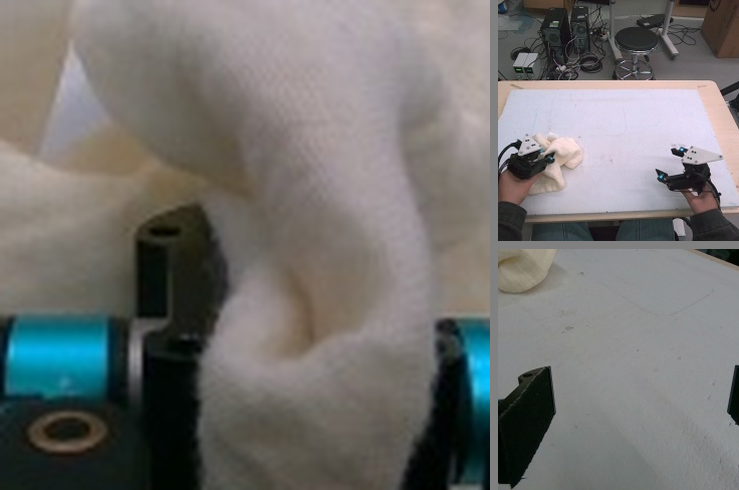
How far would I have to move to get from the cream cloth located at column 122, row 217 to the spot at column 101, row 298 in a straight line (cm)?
1.1 centimetres.

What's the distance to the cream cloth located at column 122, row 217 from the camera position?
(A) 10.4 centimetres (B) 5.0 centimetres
A

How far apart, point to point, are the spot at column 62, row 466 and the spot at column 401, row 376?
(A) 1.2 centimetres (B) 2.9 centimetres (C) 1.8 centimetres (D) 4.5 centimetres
B

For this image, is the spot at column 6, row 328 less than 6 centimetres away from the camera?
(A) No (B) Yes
A

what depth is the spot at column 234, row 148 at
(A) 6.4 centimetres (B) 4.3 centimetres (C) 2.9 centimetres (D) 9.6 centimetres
D

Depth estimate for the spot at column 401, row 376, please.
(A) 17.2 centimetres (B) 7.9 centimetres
B

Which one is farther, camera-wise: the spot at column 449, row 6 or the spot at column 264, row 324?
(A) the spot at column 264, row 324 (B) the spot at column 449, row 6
B

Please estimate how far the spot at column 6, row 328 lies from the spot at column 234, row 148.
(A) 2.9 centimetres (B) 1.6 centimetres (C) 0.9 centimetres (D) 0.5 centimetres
A

